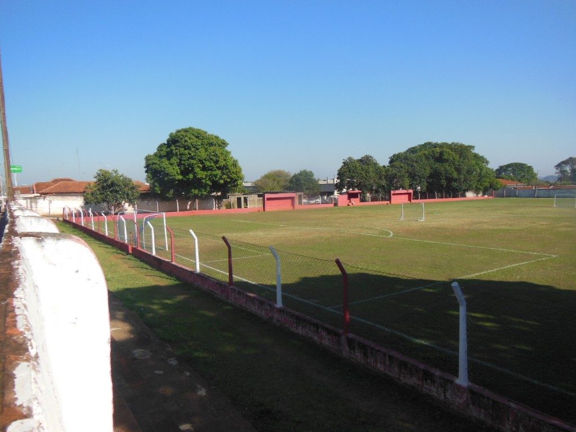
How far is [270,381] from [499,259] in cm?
1105

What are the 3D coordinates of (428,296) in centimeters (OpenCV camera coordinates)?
(300, 172, 895)

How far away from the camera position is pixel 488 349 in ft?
20.2

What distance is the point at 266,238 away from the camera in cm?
2128

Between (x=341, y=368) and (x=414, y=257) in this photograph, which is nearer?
(x=341, y=368)

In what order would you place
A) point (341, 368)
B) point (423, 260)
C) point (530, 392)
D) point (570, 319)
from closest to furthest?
point (530, 392), point (341, 368), point (570, 319), point (423, 260)

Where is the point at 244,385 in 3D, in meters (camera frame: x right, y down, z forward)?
(-0.56, 2.16, 5.37)

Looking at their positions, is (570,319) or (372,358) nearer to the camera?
(372,358)

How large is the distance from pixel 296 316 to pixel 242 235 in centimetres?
1633

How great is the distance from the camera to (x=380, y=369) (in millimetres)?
5520

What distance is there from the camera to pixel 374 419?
4.54m

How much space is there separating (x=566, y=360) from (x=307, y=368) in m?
3.50

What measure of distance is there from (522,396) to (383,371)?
159cm

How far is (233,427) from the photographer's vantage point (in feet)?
14.6

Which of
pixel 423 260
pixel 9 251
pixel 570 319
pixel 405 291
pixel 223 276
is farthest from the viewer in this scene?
pixel 423 260

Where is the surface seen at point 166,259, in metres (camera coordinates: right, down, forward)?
(-3.87, 1.37, 13.40)

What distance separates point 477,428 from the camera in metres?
4.30

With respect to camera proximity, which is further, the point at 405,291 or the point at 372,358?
the point at 405,291

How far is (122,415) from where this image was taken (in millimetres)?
4234

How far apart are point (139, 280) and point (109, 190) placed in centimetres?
3193

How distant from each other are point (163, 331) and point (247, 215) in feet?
111

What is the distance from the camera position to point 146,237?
17.6 metres

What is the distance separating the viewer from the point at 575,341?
6359 mm
